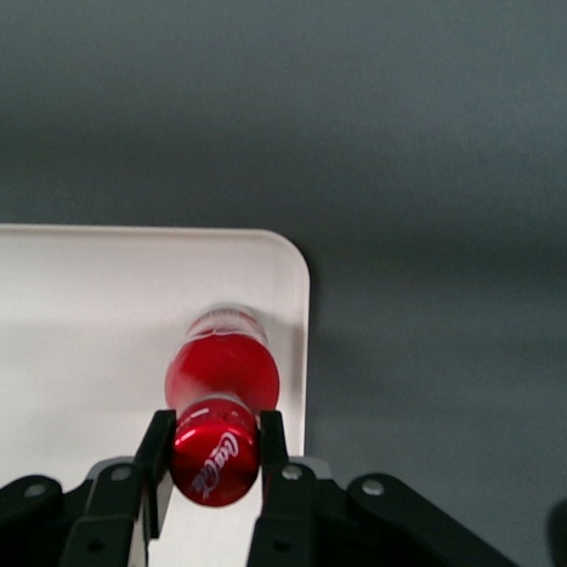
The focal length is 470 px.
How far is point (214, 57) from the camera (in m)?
0.315
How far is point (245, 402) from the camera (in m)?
0.166
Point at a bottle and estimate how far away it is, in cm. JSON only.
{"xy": [224, 373], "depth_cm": 17.3}
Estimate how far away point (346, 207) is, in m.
0.313
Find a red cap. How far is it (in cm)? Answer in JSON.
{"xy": [215, 463], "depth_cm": 12.7}
